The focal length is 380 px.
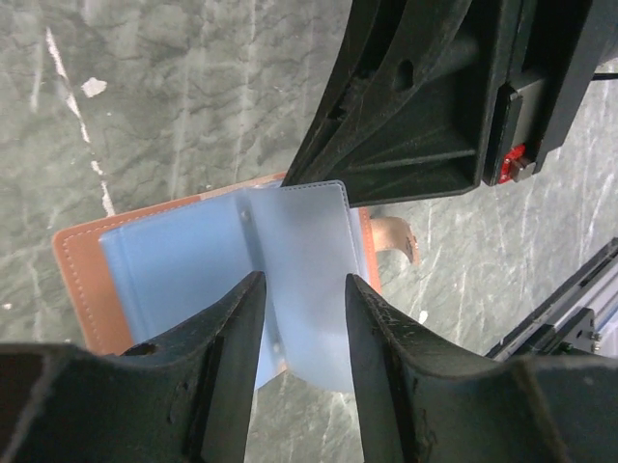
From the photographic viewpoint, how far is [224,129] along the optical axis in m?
0.180

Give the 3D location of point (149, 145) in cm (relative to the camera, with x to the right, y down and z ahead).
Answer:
(-6.8, -3.8, 16.1)

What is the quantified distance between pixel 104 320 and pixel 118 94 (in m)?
0.092

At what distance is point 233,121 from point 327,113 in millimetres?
62

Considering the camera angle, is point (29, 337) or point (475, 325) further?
point (475, 325)

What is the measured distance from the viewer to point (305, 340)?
0.599 ft

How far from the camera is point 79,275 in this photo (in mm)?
143

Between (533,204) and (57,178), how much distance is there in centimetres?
38.3

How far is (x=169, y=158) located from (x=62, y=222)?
1.95 inches

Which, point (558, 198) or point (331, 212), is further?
point (558, 198)

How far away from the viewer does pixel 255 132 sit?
0.620 ft

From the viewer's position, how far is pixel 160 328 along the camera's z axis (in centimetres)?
15.7

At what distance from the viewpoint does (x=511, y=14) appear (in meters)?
0.093

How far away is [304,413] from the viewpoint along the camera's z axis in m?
0.222

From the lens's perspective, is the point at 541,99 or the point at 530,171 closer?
the point at 541,99

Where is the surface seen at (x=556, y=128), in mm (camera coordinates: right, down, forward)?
(84, -35, 126)

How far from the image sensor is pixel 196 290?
0.544 ft

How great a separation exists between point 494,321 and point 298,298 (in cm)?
24.1

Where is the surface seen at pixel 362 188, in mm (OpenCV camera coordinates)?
(22, -19, 156)

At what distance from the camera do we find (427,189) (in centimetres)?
15.5

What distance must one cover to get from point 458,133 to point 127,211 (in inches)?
5.32

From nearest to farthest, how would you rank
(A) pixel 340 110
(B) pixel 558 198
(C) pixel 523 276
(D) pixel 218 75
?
(A) pixel 340 110 → (D) pixel 218 75 → (C) pixel 523 276 → (B) pixel 558 198

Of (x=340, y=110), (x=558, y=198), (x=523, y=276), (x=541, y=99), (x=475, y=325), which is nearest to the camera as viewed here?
(x=541, y=99)
